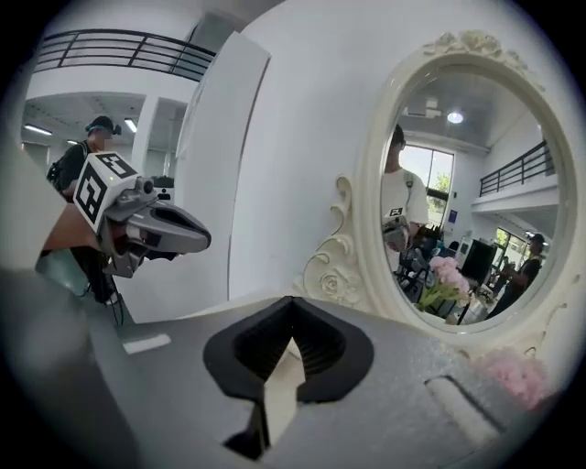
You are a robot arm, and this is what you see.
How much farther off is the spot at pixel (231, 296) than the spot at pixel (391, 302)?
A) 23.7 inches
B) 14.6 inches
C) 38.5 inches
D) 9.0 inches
A
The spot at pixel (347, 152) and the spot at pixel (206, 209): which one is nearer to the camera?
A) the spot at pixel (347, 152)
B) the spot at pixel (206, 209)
A
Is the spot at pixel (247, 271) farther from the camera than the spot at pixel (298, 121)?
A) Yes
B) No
A
